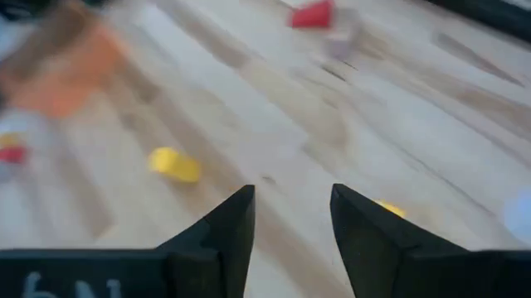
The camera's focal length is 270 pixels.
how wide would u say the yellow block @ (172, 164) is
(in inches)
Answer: 1.1 in
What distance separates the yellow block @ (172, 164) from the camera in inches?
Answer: 11.8 in
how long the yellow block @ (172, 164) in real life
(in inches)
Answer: 2.6 in
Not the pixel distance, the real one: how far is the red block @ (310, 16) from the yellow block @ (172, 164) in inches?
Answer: 10.4 in
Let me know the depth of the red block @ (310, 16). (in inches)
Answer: 14.2 in
